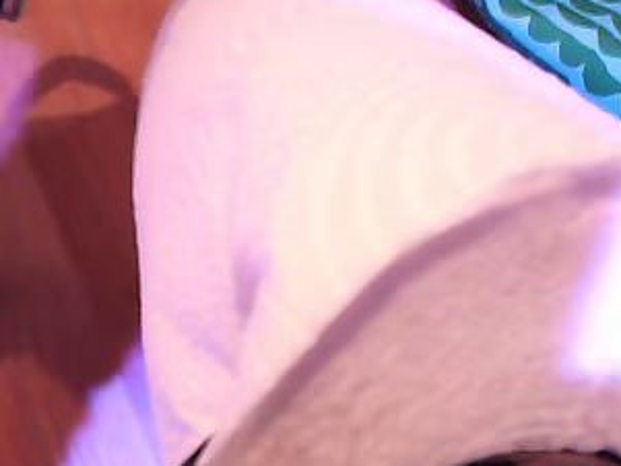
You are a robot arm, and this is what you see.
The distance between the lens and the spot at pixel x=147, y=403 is 15.6 inches.
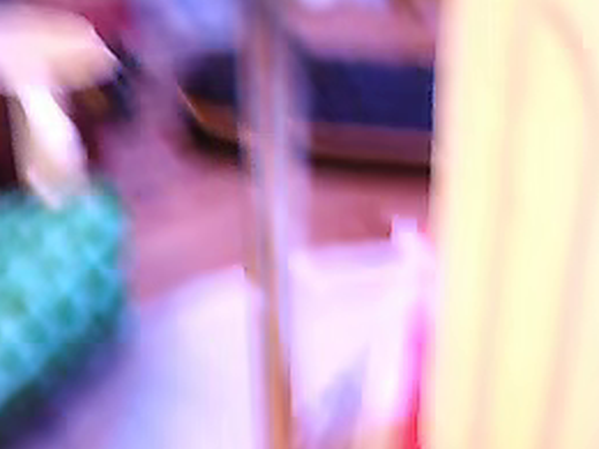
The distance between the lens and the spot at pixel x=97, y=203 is 16.9 inches.
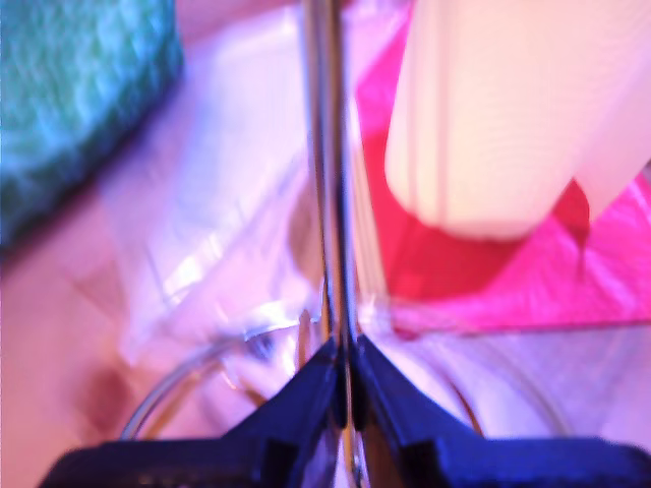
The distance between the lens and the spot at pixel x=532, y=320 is 8.1 inches.
